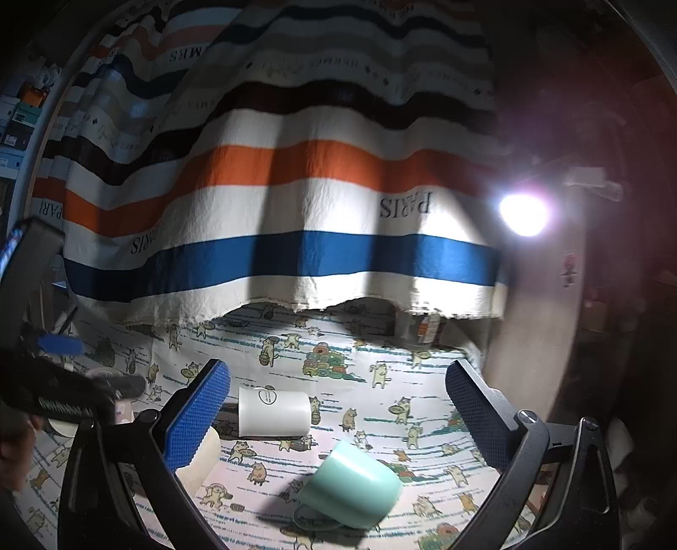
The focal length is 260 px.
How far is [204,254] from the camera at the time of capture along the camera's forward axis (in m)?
0.320

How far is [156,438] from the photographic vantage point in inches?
2.15

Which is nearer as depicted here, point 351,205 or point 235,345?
point 351,205

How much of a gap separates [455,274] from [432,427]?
0.942ft

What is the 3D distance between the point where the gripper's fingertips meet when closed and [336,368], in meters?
0.318

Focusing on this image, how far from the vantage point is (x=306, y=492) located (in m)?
0.195

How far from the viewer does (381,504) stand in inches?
7.25

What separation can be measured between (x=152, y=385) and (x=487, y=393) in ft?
1.780

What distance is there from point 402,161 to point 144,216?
493 millimetres

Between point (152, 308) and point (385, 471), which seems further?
point (152, 308)

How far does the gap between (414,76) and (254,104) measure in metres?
0.298

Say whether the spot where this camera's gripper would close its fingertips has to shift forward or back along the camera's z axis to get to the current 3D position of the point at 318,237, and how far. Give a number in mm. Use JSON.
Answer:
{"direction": "forward", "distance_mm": 225}

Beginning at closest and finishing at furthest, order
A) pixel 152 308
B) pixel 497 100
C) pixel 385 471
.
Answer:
pixel 385 471 < pixel 152 308 < pixel 497 100

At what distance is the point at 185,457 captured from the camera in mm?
62

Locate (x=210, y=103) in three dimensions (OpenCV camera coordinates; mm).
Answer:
(-250, -358, 370)

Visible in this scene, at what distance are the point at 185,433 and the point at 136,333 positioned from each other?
505mm

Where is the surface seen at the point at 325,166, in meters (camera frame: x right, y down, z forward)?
(-0.018, -0.170, 0.346)

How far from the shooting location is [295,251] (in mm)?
357

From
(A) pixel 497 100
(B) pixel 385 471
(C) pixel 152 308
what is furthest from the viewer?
(A) pixel 497 100

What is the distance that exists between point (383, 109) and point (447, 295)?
352mm

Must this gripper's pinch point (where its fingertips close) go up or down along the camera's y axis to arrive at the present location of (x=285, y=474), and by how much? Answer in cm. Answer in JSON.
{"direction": "down", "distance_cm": 21.6}

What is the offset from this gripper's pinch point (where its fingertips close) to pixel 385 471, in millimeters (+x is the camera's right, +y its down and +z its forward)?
(49, 159, 90)

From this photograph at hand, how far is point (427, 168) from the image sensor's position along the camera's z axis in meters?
0.353

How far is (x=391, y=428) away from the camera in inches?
15.97

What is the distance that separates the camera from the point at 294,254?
0.358m

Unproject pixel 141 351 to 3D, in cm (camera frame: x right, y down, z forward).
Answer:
(-40.2, 13.5, 40.6)
